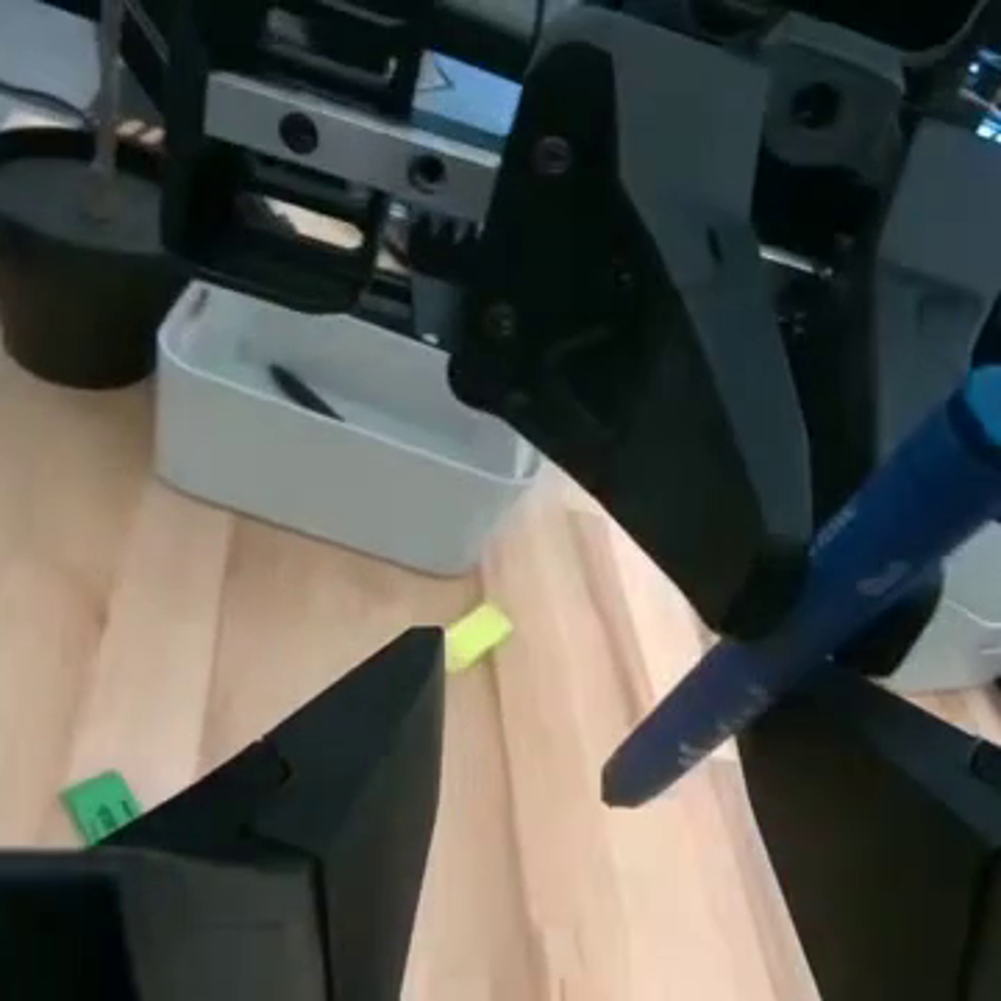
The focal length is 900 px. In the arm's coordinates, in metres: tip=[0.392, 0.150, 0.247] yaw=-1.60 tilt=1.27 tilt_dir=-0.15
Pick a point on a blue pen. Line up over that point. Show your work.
Blue pen: pixel (996, 435)
Where the gripper would land: (606, 662)
Error right in the image ~ 0.002 m
Error up in the image ~ -0.024 m (as if seen from straight overhead; perspective puts the point's pixel above the landing spot)
Image right, in the arm's axes = (cos(yaw), sin(yaw)) = (cos(-1.60), sin(-1.60)) = (-0.029, -1.000)
Image up, in the arm's axes = (-sin(yaw), cos(yaw)) = (1.000, -0.029)
Move = error right * image right + error up * image up = 0.002 * (-0.029, -1.000) + (-0.024) * (1.000, -0.029) = (-0.024, -0.001) m
New position = tip + move = (0.392, 0.150) + (-0.024, -0.001) = (0.368, 0.149) m
Length of the move = sqrt((-0.024)**2 + (-0.001)**2) = 0.024 m
Already lined up (within 0.02 m)? 0.024 >= 0.02, so no
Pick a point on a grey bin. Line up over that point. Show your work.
Grey bin: pixel (396, 482)
Where the gripper would land: (606, 662)
Error right in the image ~ -0.001 m
Error up in the image ~ 0.272 m
Image right, in the arm's axes = (cos(yaw), sin(yaw)) = (cos(-1.60), sin(-1.60)) = (-0.029, -1.000)
Image up, in the arm's axes = (-sin(yaw), cos(yaw)) = (1.000, -0.029)
Move = error right * image right + error up * image up = -0.001 * (-0.029, -1.000) + 0.272 * (1.000, -0.029) = (0.272, -0.007) m
New position = tip + move = (0.392, 0.150) + (0.272, -0.007) = (0.664, 0.143) m
Length of the move = sqrt(0.272**2 + (-0.007)**2) = 0.272 m
Already lined up (within 0.02 m)? 0.272 >= 0.02, so no
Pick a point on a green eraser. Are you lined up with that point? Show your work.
Green eraser: pixel (98, 802)
Where the gripper would land: (606, 662)
Error right in the image ~ -0.080 m
Error up in the image ~ 0.116 m (as if seen from straight overhead; perspective puts the point's pixel below the landing spot)
Image right, in the arm's axes = (cos(yaw), sin(yaw)) = (cos(-1.60), sin(-1.60)) = (-0.029, -1.000)
Image up, in the arm's axes = (-sin(yaw), cos(yaw)) = (1.000, -0.029)
Move = error right * image right + error up * image up = -0.080 * (-0.029, -1.000) + 0.116 * (1.000, -0.029) = (0.118, 0.077) m
New position = tip + move = (0.392, 0.150) + (0.118, 0.077) = (0.510, 0.227) m
Length of the move = sqrt(0.118**2 + 0.077**2) = 0.141 m
Lined up (within 0.02 m)? 0.141 >= 0.02, so no
